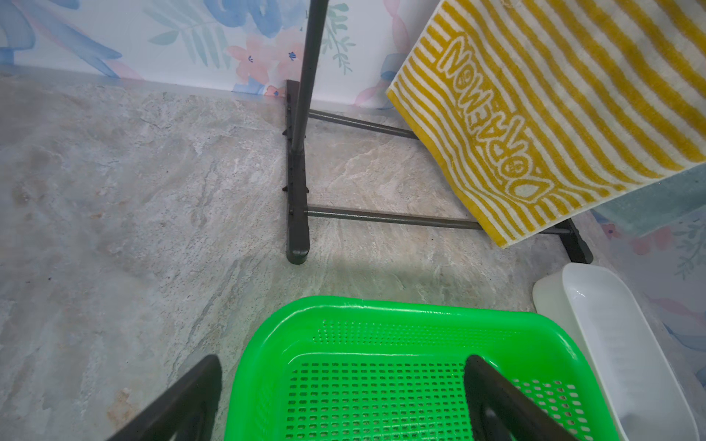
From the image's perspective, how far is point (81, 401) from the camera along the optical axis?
0.215 m

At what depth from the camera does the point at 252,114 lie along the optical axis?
405mm

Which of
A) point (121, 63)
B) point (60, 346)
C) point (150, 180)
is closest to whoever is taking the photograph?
point (60, 346)

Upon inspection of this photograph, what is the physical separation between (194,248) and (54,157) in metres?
0.191

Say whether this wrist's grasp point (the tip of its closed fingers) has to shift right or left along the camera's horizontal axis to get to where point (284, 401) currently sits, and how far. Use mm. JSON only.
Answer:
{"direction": "left", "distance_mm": 66}

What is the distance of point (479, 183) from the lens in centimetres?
40.5

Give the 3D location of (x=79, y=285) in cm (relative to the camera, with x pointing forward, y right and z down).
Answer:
(24.7, -26.9, 5.7)

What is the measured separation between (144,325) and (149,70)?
0.356 meters

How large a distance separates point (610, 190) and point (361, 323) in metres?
0.329

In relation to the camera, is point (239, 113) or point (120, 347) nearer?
point (120, 347)

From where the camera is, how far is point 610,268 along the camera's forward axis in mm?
543

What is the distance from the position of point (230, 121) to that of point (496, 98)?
39.3cm

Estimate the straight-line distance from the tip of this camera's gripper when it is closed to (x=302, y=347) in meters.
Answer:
0.198

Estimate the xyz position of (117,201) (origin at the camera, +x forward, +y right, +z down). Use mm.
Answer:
(290, -270, -25)

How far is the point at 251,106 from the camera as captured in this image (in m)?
0.415

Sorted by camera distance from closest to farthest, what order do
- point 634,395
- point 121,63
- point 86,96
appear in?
point 86,96
point 121,63
point 634,395

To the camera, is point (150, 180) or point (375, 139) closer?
point (150, 180)

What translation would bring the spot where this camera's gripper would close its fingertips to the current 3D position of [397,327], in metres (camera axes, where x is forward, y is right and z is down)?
(0.160, 0.051, 0.050)

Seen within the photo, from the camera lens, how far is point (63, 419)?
0.208 meters

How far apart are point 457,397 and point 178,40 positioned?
593mm

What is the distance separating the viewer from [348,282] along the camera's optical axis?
1.095 feet

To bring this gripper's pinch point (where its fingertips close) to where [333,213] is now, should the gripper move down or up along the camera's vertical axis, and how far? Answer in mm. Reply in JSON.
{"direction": "up", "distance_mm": 65}

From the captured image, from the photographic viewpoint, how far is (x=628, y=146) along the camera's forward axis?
265mm

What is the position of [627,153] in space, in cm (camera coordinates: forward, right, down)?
(26.7, 30.2, -7.2)

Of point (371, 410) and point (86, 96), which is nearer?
point (371, 410)

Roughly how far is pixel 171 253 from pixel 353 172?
277 mm

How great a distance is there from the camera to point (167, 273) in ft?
0.901
